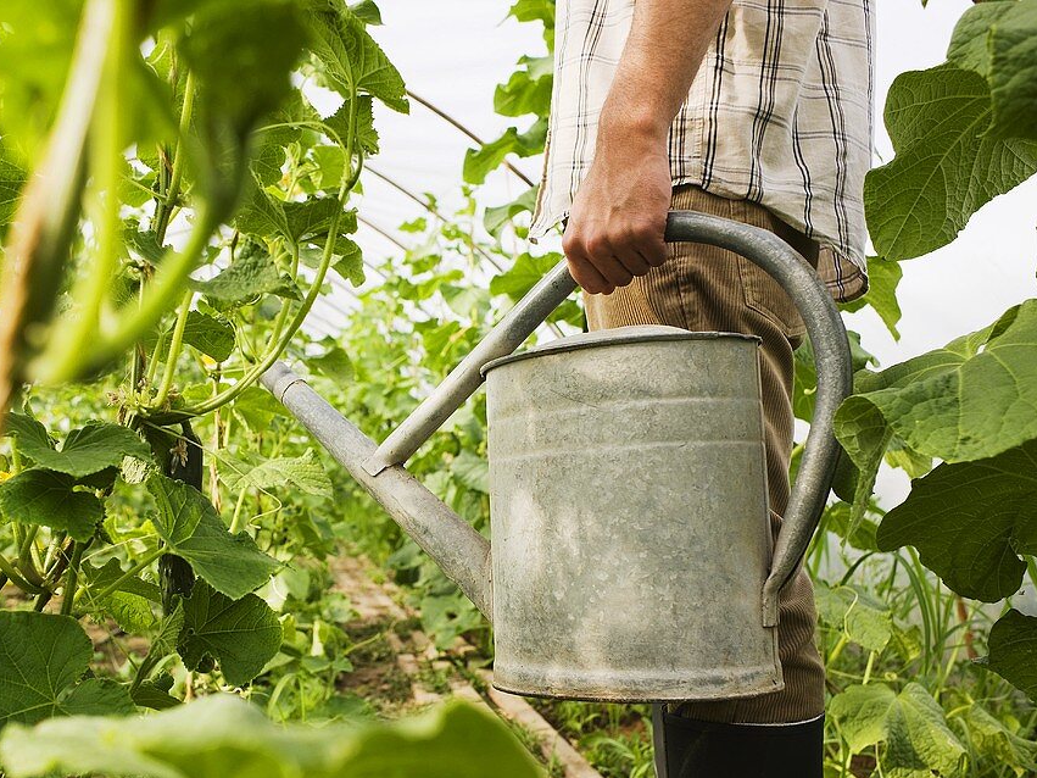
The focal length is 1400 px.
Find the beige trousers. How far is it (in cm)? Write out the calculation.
Location: (778, 328)
Edges: (693, 187), (795, 718)
Size in pixels = sqrt((795 - 693)^2 + (718 - 187)^2) = 541 px
True size ≈ 48.2 cm
Distance from the camera = focal length * true size / size in pixels = 1400 * 48.2 / 541 = 124.7 cm
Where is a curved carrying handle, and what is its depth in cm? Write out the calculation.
Location: (509, 335)
Edges: (341, 461), (848, 360)
Size in pixels = sqrt((848 - 341)^2 + (461 - 360)^2) = 517 px
True size ≈ 41.5 cm
Distance from the camera = focal length * true size / size in pixels = 1400 * 41.5 / 517 = 112.4 cm
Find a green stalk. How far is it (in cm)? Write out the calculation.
Location: (312, 290)
Edges: (205, 413), (355, 96)
Size in pixels = sqrt((355 - 205)^2 + (413 - 96)^2) = 351 px
True size ≈ 28.8 cm
Distance from the camera = focal length * true size / size in pixels = 1400 * 28.8 / 351 = 114.9 cm
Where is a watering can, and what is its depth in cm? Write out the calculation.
Location: (615, 490)
Edges: (407, 531), (837, 450)
Size in pixels = sqrt((837 - 407)^2 + (531 - 450)^2) = 438 px
True size ≈ 31.8 cm
Distance from the camera = focal length * true size / size in pixels = 1400 * 31.8 / 438 = 101.6 cm
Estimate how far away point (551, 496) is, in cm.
103.6
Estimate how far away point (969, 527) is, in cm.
100.3
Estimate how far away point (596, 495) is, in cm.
101.8
